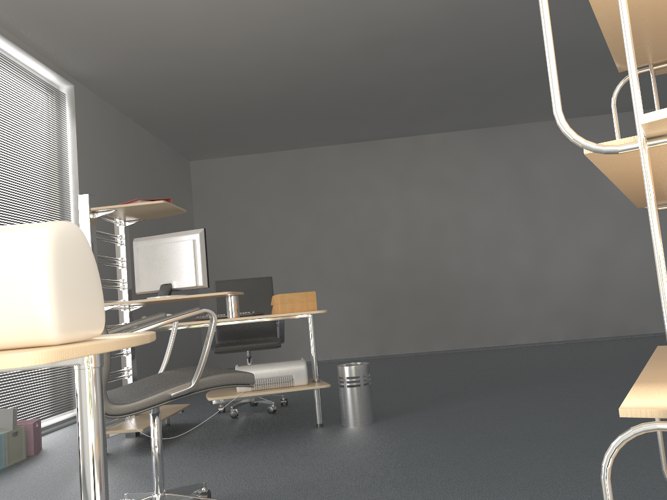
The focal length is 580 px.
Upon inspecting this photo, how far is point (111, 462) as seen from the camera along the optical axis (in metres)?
3.20

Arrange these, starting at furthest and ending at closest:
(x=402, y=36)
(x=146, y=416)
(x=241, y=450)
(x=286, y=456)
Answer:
1. (x=402, y=36)
2. (x=146, y=416)
3. (x=241, y=450)
4. (x=286, y=456)

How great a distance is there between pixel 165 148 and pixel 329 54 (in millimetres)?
3043

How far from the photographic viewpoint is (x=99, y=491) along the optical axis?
917 millimetres

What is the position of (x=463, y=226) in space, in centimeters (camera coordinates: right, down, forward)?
(176, -32, 784)

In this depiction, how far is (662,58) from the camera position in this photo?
995 millimetres

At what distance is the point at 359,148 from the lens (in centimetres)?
807

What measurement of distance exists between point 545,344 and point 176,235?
5600mm

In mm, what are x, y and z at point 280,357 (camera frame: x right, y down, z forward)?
(-727, 1476, 7909)

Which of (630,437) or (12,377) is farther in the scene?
(12,377)

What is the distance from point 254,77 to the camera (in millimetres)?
5528

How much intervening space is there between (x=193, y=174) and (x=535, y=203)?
15.7ft

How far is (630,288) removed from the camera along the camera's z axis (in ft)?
24.8

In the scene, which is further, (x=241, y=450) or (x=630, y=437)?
(x=241, y=450)

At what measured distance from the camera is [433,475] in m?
2.45

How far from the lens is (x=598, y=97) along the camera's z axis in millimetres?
7050

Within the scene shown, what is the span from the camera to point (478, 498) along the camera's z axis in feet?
6.97

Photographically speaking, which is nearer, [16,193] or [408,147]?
[16,193]

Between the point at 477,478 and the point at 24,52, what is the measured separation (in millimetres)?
4448

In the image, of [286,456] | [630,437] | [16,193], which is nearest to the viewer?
[630,437]

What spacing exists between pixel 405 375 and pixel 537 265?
2.97 metres

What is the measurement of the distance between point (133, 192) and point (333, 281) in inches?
116

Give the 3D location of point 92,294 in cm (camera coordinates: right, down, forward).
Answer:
(-33, 6, 80)
